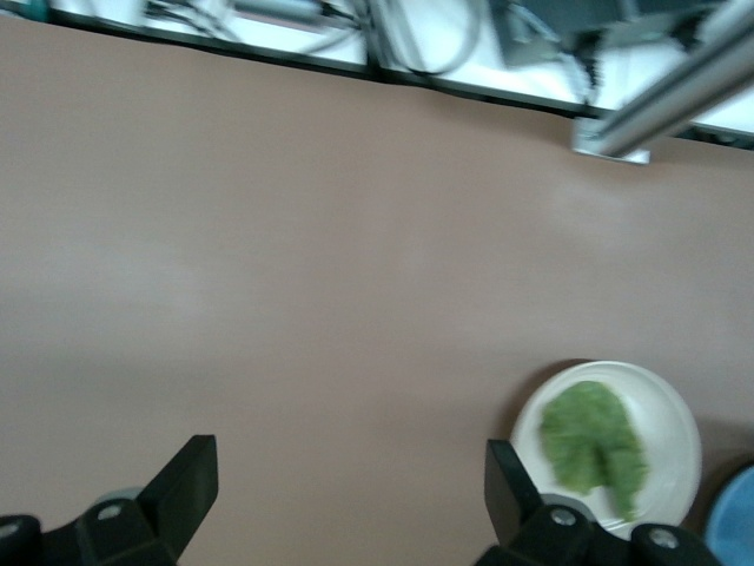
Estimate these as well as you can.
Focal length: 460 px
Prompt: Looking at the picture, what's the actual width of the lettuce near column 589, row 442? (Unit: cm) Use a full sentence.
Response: The width across the lettuce near column 589, row 442 works out to 9.7 cm.

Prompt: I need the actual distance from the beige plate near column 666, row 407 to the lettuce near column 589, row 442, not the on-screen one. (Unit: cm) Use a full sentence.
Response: The 3D distance between the beige plate near column 666, row 407 and the lettuce near column 589, row 442 comes to 9.0 cm.

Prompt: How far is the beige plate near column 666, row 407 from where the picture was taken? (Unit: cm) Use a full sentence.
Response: Along the camera's viewing axis, the beige plate near column 666, row 407 is 47.0 cm out.

